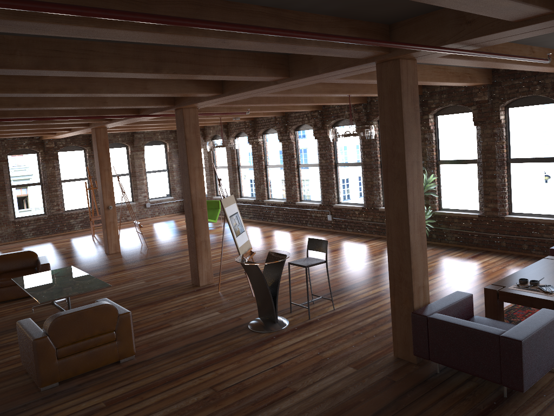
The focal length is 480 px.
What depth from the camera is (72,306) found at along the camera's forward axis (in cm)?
778

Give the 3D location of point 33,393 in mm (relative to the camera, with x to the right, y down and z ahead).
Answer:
(-2513, 2144, 4953)

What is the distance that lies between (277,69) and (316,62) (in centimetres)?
49

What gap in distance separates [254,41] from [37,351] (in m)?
3.85

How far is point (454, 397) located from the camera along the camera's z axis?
424 centimetres

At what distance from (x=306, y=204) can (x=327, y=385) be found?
28.2ft

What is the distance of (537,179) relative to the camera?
8524 mm

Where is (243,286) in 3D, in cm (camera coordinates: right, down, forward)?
(-56, 171, 812)

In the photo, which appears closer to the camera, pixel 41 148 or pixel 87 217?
pixel 41 148

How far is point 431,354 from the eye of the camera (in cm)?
461

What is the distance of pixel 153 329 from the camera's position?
6498mm

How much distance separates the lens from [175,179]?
1814cm

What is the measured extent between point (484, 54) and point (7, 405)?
572 cm

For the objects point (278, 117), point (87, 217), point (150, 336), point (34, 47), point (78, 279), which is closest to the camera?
point (34, 47)

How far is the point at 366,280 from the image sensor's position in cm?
792

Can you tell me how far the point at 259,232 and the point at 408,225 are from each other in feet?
28.1

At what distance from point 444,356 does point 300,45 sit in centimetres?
312

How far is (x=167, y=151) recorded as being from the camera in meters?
18.0

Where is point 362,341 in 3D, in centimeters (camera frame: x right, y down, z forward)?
(100, 181, 557)

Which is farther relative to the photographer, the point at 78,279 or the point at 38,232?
the point at 38,232

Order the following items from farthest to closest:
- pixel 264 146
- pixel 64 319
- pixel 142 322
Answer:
pixel 264 146, pixel 142 322, pixel 64 319

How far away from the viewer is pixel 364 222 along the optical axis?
1151cm

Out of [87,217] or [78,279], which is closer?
[78,279]
